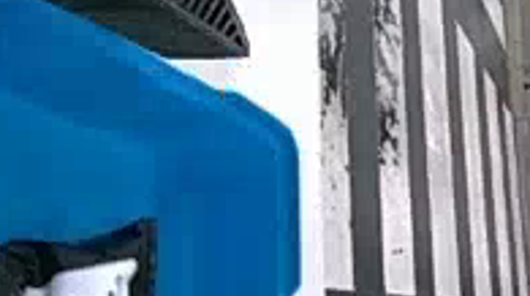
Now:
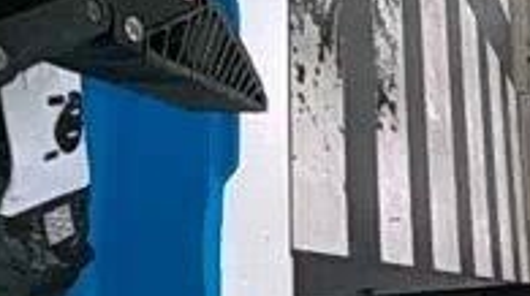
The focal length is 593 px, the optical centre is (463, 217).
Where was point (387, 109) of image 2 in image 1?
[389, 145]
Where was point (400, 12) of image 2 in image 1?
[401, 50]
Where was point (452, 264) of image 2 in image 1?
[453, 292]
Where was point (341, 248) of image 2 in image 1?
[346, 283]
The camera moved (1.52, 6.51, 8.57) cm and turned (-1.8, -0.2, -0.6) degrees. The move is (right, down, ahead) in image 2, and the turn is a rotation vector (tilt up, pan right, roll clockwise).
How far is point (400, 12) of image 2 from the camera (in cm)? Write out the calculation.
In image 1: (401, 50)
Lens distortion: small
Corrected for the turn = (401, 50) rotated by (1.8, 0.2, 0.6) degrees = (404, 29)
Shift in y = 29 - 12 = 17 px
Pixels from centre = 29 - 217 = -188 px
Depth = (focal length · move down - pixels from centre · move ahead) / shift = (593 · 6.51 - (-188) · 8.57) / 17 = (3860.43 - (-1611.16)) / 17 = 5471.59 / 17 = 321.9 cm
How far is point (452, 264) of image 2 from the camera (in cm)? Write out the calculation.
In image 1: (453, 292)
Lens distortion: small
Corrected for the turn = (453, 292) rotated by (1.8, 0.2, 0.6) degrees = (454, 273)
Shift in y = 273 - 264 = 9 px, too small to triangulate
Estimated depth ≈ 365.1 cm
